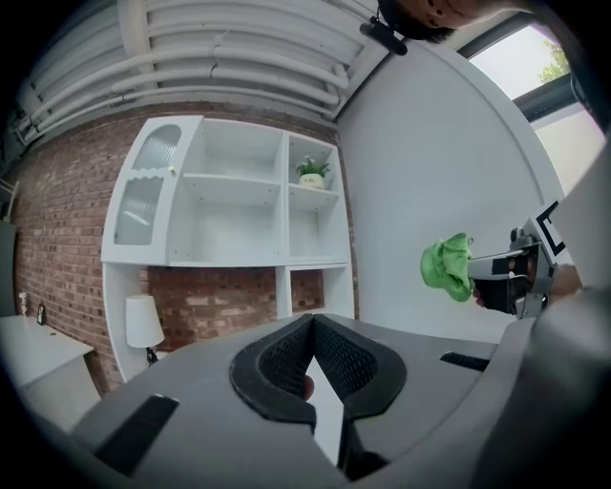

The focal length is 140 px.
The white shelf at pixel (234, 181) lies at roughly 19.8 inches from the camera.
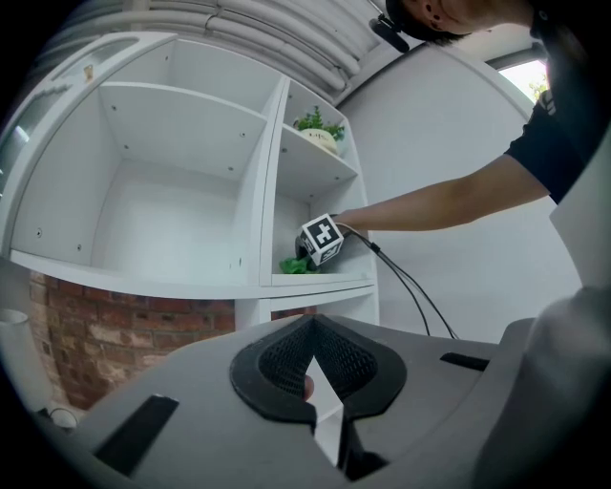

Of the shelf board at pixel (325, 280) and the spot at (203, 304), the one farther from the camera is the spot at (203, 304).
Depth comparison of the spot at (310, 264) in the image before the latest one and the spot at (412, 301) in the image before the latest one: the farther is the spot at (412, 301) in the image before the latest one.
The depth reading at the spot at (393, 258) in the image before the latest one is 30.8 inches.
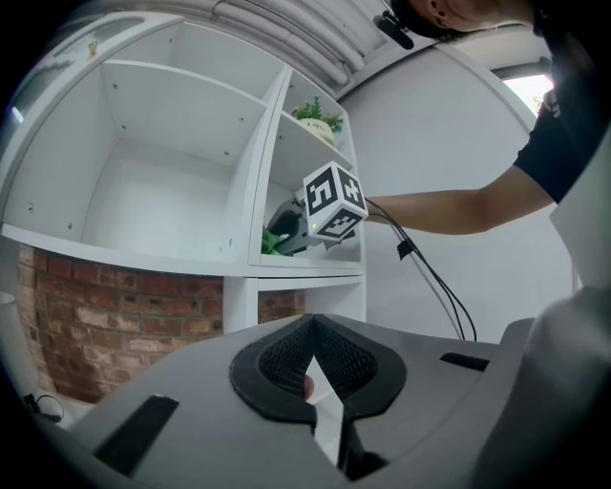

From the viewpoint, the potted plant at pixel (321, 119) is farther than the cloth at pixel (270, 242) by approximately 3.8 inches.
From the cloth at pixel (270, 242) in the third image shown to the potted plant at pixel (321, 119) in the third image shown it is 15.6 inches.
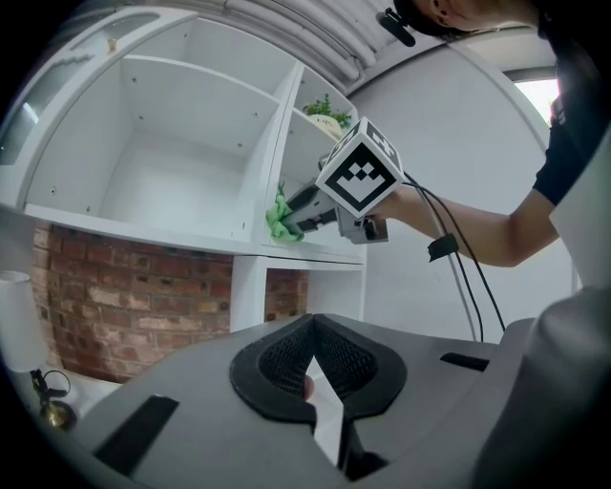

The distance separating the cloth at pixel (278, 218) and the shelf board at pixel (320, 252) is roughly 4.2 inches.
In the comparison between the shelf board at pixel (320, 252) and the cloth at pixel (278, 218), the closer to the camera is the cloth.
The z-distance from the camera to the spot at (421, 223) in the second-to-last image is 7.7 inches.
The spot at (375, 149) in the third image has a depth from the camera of 28.9 inches.
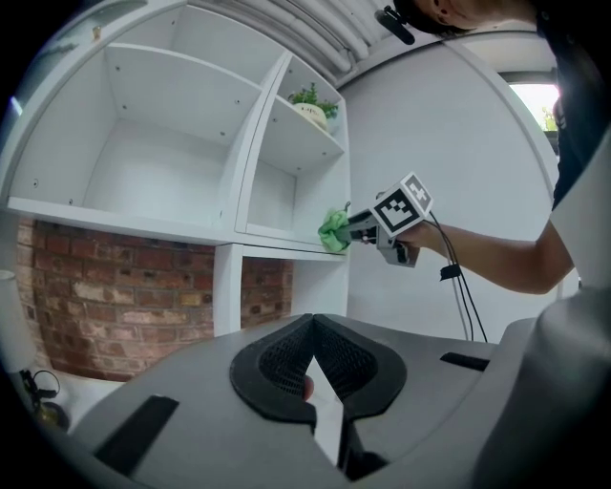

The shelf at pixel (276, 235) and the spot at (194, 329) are 17.2 inches apart.
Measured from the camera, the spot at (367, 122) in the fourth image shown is 4.8 inches away.
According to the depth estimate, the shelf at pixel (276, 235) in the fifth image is 9.3 inches from the camera.
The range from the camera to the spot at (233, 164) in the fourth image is 15.6 inches.
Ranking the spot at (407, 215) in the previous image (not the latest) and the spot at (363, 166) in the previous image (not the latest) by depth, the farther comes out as the spot at (407, 215) in the previous image (not the latest).
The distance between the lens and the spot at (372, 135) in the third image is 29.7 inches.
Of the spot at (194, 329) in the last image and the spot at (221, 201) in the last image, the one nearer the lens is the spot at (221, 201) in the last image.
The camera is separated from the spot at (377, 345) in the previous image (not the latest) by 2.4 inches.
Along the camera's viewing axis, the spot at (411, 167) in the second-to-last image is 23.5 inches out.
